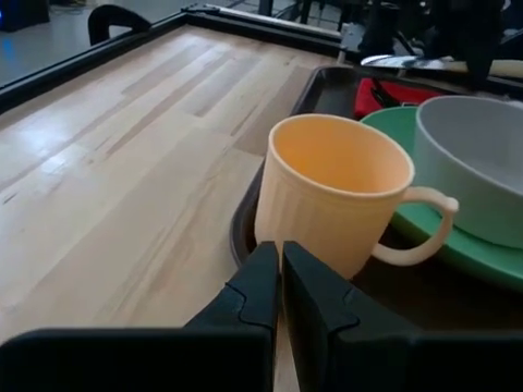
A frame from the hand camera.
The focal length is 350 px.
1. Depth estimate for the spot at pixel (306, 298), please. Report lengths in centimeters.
Around 7.5 cm
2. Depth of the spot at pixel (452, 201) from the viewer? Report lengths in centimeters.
Around 21.0 cm
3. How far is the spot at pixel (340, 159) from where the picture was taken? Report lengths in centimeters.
Around 24.9 cm
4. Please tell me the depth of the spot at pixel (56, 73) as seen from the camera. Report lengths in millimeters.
Around 421 mm
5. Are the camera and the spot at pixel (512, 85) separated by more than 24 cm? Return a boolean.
True
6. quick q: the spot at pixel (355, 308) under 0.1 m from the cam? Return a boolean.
True
